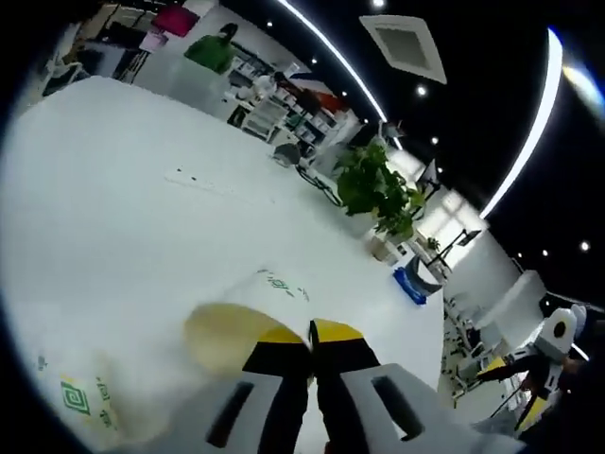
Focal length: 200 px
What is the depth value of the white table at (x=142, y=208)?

Somewhere near 0.191 m.

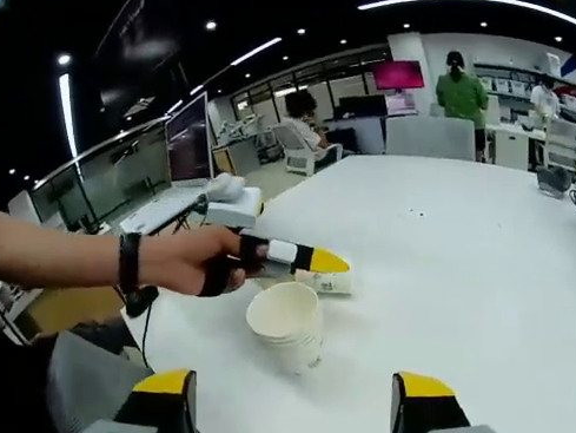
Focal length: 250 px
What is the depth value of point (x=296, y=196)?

Somewhere near 0.858 m.

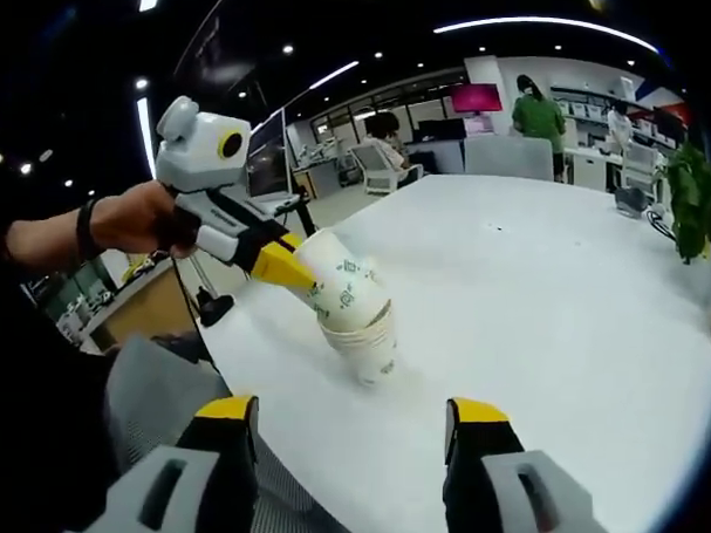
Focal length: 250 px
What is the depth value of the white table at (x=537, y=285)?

Somewhere near 0.324 m.

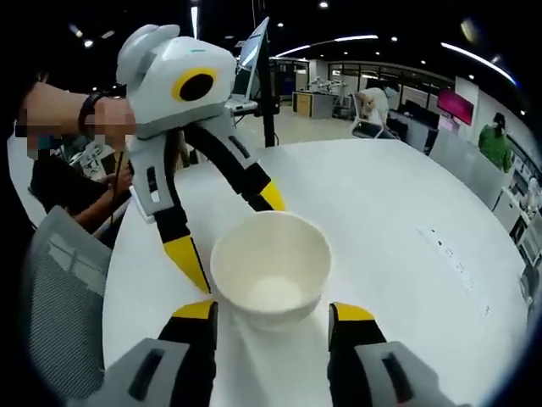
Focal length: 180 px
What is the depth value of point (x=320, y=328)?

Somewhere near 0.167 m.

